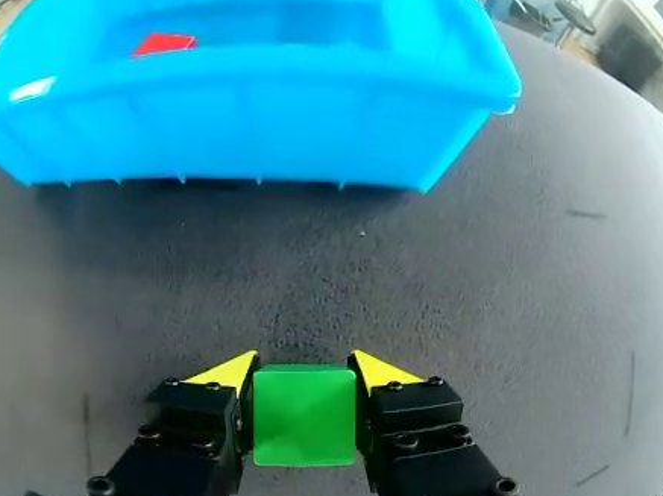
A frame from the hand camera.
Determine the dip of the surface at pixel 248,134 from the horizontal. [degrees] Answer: 88 deg.
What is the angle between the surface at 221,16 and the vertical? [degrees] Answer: 87 deg.
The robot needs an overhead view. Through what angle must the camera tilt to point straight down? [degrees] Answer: 18 deg.
